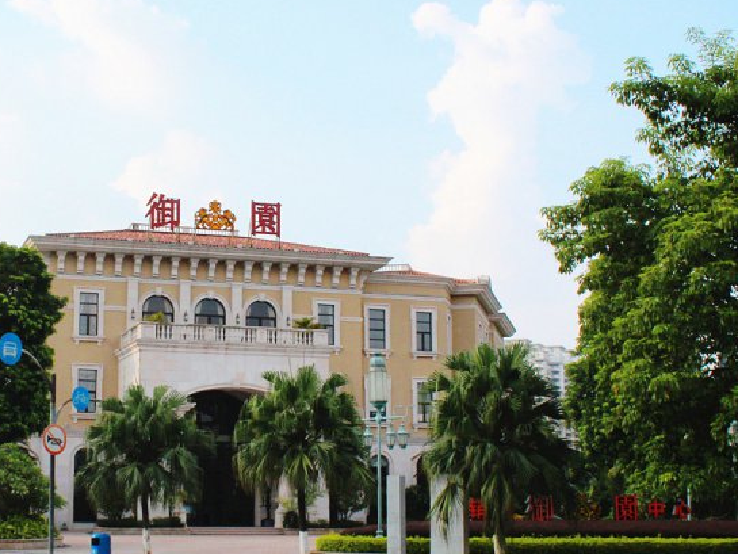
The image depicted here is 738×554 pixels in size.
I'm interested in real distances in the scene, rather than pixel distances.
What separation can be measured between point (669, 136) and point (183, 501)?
24268mm

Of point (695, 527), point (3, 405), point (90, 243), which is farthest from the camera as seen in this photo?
point (90, 243)

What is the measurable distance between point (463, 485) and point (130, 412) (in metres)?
17.9

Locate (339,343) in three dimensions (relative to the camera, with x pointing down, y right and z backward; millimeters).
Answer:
(3263, -1516, -57648)

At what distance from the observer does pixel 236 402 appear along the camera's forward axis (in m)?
52.4

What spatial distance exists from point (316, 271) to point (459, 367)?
32919 millimetres

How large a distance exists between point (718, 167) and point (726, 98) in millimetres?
1509

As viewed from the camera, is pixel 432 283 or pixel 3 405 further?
pixel 432 283

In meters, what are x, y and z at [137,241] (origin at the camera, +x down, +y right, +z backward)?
(-1.67, -10.90, -54.20)

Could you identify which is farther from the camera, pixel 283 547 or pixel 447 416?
pixel 283 547

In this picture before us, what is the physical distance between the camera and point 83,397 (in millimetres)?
39063

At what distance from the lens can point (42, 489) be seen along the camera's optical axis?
128 ft

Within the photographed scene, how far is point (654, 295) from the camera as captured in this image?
21.4 m

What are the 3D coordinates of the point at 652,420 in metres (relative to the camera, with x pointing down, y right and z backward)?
(2.70, 5.24, -22.83)

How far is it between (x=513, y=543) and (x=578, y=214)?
9.23 meters

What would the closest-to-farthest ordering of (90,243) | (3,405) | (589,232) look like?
(589,232) → (3,405) → (90,243)

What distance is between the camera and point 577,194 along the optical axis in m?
23.5

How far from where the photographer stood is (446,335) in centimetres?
6121

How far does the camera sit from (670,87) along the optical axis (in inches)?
917

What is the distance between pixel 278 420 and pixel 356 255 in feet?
73.0

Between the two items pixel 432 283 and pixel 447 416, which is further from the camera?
pixel 432 283

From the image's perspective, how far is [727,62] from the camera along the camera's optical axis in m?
23.3

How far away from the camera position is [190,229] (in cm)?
5737
